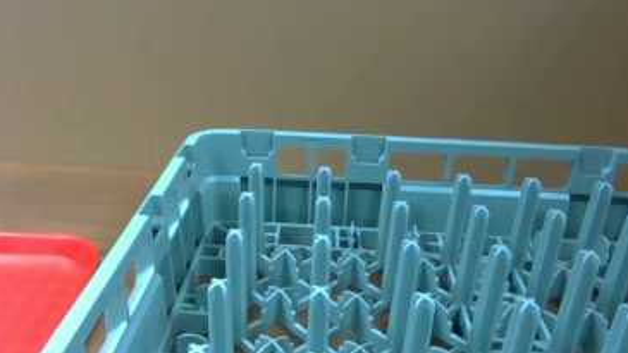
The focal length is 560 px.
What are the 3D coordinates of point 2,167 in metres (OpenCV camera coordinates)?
(-0.362, -0.010, 0.632)

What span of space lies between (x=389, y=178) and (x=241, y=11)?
25.4 cm

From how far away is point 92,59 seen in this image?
589 millimetres

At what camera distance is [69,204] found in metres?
0.56

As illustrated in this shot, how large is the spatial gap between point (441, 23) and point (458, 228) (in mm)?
224

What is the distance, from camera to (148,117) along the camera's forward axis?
612 millimetres

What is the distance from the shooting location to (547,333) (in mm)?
386

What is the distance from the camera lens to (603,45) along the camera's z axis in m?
0.56

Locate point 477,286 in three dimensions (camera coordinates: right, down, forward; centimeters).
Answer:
(12.5, 8.5, 42.9)

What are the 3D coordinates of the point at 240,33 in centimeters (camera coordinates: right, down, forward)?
(-7.6, -14.5, 57.3)

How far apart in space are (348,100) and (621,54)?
0.27m

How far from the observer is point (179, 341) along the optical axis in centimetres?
35.0

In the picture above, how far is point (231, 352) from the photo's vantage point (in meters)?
0.31

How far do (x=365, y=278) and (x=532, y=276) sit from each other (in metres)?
0.12

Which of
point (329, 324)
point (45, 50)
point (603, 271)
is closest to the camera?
point (329, 324)

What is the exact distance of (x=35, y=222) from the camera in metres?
0.52

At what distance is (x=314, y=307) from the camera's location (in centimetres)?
37.0

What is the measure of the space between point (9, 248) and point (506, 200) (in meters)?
0.43

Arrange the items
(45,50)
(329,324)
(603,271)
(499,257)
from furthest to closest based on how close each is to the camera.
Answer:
(45,50) → (603,271) → (329,324) → (499,257)

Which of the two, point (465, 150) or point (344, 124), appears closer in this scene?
point (465, 150)

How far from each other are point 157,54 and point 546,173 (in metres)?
0.40

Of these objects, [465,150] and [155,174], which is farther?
[155,174]

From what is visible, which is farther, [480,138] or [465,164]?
[480,138]
